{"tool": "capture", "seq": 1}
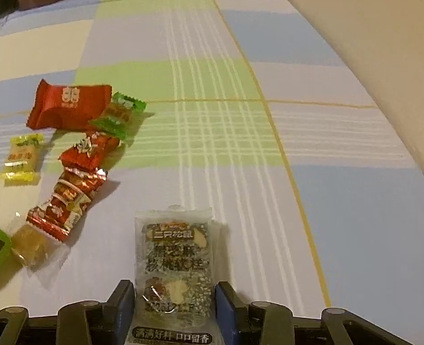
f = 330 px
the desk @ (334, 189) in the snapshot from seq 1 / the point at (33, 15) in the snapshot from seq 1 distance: 509 millimetres
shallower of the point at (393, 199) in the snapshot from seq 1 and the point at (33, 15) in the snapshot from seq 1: the point at (393, 199) in the snapshot from seq 1
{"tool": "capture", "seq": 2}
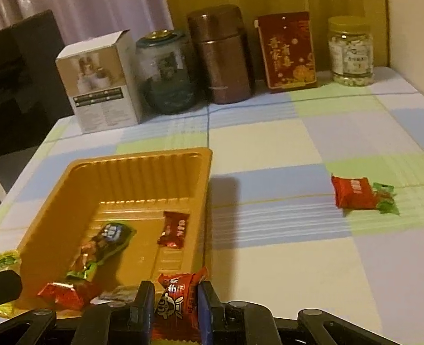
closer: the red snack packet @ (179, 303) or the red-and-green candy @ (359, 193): the red snack packet
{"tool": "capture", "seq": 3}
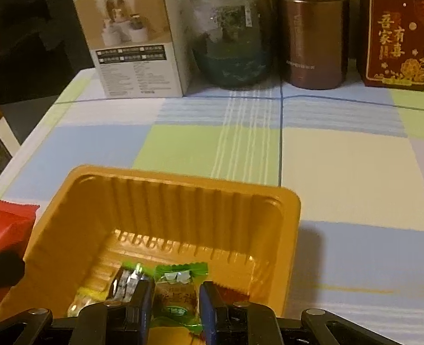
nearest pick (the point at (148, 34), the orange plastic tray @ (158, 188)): the orange plastic tray @ (158, 188)
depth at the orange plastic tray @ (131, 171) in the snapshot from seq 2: 463 millimetres
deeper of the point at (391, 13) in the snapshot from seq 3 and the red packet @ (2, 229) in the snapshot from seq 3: the point at (391, 13) in the snapshot from seq 3
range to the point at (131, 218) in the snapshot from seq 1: 201 millimetres
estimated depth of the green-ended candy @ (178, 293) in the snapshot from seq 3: 135 millimetres
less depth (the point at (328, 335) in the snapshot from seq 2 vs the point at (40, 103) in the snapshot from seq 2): the point at (328, 335) in the snapshot from seq 2
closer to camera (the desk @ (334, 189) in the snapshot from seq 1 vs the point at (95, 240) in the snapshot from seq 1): the point at (95, 240) in the snapshot from seq 1
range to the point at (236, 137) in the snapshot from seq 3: 419 millimetres
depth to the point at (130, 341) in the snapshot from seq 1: 124 millimetres
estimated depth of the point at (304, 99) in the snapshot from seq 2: 650 millimetres
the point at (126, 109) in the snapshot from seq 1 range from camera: 251 millimetres
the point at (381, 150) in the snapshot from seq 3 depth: 372 millimetres
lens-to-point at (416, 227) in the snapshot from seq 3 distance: 290 millimetres
